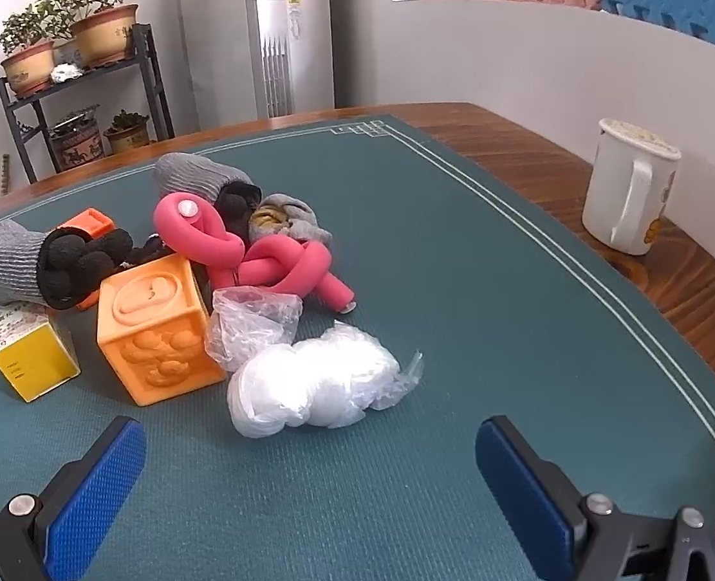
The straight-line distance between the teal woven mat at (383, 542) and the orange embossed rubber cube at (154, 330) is 13.7 cm.
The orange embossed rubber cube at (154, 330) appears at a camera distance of 16.4 cm.
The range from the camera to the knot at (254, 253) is 23.6 cm.
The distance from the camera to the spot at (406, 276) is 26.3 cm.
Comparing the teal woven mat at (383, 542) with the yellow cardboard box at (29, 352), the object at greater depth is the yellow cardboard box.
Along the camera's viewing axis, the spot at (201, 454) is 16.2 cm out.
